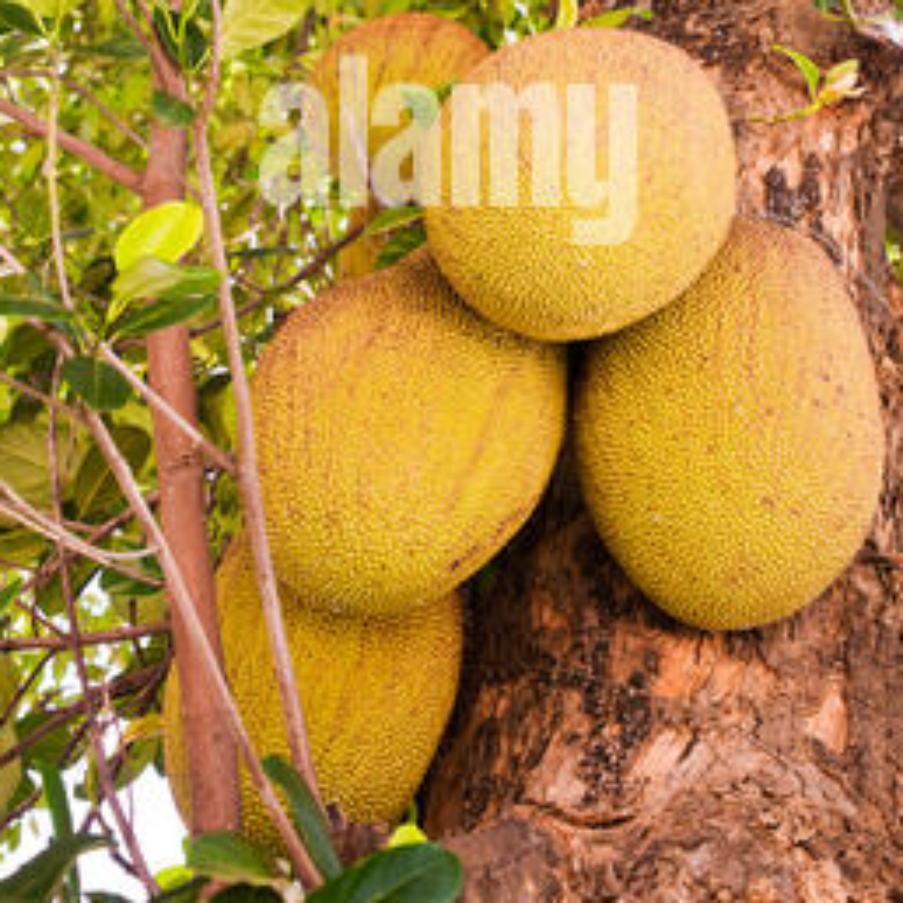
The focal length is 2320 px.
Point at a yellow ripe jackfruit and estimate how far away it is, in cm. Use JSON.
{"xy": [736, 435], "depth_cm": 236.1}
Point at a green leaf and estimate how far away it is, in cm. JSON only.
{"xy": [376, 897], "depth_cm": 177.5}
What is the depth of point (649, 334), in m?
2.455
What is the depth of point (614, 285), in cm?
233.4
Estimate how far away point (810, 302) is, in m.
2.433
